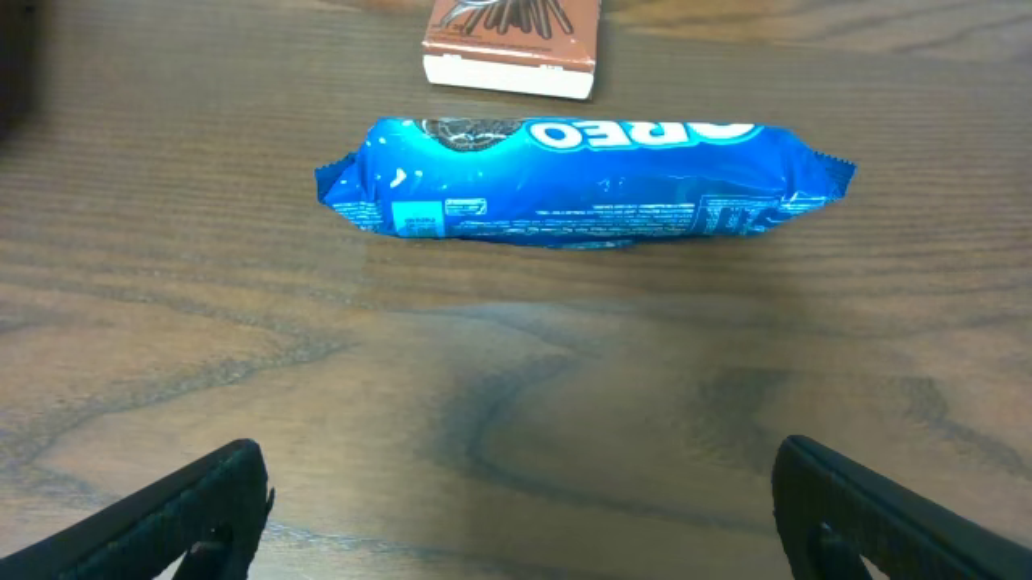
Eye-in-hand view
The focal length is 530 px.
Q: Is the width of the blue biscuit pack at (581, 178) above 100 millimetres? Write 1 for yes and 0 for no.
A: 0
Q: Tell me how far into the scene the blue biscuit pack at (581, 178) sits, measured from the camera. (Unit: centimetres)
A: about 17.5 centimetres
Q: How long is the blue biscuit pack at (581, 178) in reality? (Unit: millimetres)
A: about 175 millimetres
